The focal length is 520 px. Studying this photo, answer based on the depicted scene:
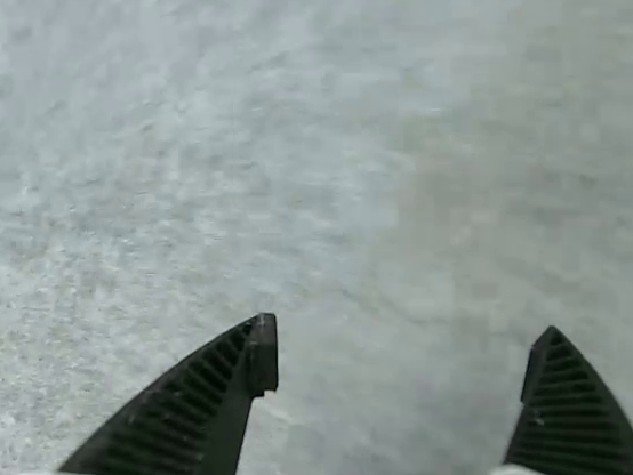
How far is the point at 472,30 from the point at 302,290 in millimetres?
123

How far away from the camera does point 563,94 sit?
21.4 centimetres

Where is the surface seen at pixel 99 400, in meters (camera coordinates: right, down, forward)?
(-0.093, 0.070, 0.221)

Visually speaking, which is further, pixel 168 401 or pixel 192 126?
pixel 192 126

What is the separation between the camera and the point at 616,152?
221 mm

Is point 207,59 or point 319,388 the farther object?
point 319,388

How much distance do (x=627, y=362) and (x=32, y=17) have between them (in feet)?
0.94

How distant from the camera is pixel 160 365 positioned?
0.22 m

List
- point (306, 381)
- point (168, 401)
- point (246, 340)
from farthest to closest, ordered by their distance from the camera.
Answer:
point (306, 381)
point (246, 340)
point (168, 401)

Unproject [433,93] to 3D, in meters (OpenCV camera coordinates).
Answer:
(0.046, -0.057, 0.208)

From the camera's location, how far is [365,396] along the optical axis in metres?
0.23

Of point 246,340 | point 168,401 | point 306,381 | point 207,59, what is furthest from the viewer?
point 306,381

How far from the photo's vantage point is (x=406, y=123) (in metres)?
0.21

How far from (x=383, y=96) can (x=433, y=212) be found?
0.170ft

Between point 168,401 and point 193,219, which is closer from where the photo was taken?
point 168,401

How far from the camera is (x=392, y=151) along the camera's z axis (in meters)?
0.21

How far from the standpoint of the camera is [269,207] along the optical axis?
0.693 ft

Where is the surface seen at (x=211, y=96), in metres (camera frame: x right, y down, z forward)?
(-0.040, -0.055, 0.200)

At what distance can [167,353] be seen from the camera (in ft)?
0.72

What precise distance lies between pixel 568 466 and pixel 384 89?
0.511 feet

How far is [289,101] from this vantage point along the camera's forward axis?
203 millimetres

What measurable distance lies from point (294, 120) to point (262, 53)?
28 mm

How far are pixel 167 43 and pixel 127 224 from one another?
7.2 centimetres
